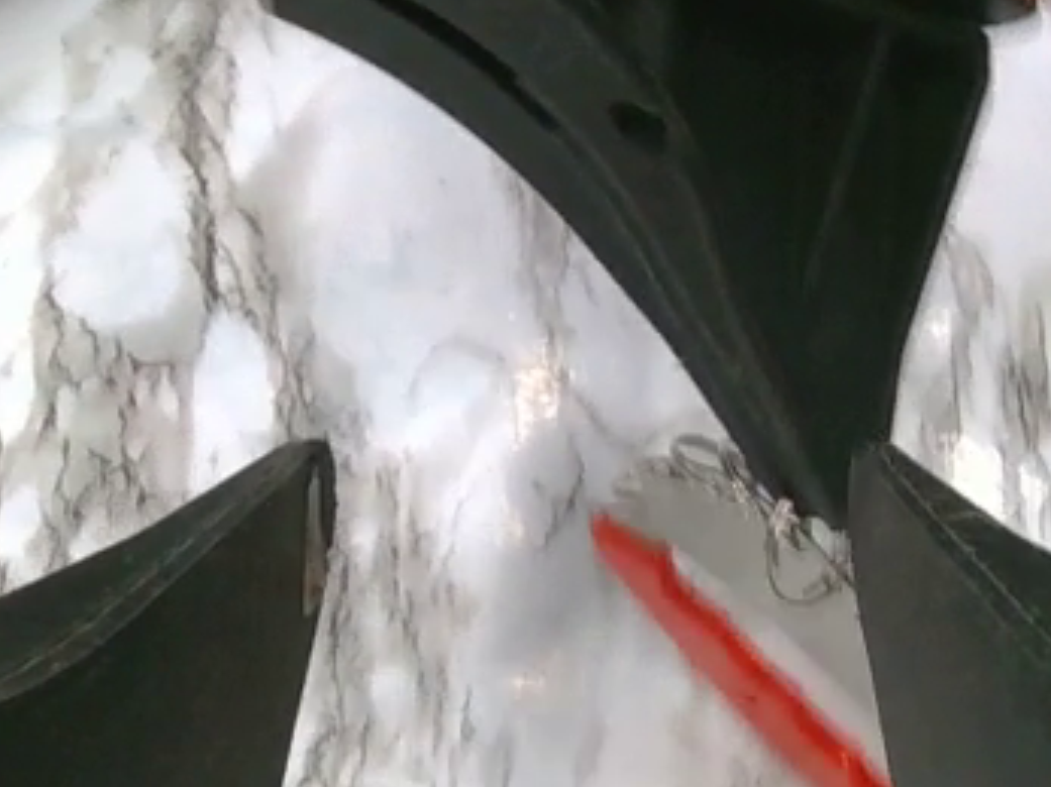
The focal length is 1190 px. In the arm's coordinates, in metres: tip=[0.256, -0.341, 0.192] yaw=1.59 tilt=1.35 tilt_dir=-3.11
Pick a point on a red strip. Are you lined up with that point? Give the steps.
Red strip: pixel (767, 700)
Going straight down, the gripper lands at: (651, 710)
Error right in the image ≈ 0.030 m
Error up in the image ≈ 0.001 m
Image right, in the arm's axes = (cos(yaw), sin(yaw)) = (cos(1.59), sin(1.59)) = (-0.019, 1.000)
Image up, in the arm's axes = (-sin(yaw), cos(yaw)) = (-1.000, -0.019)
Move = error right * image right + error up * image up = 0.030 * (-0.019, 1.000) + 0.001 * (-1.000, -0.019) = (-0.002, 0.030) m
Goal = tip + move = (0.256, -0.341) + (-0.002, 0.030) = (0.254, -0.311) m
Length of the move = sqrt((-0.002)^2 + 0.030^2) = 0.030 m
Lined up (within 0.02 m)? 0.030 >= 0.02, so no
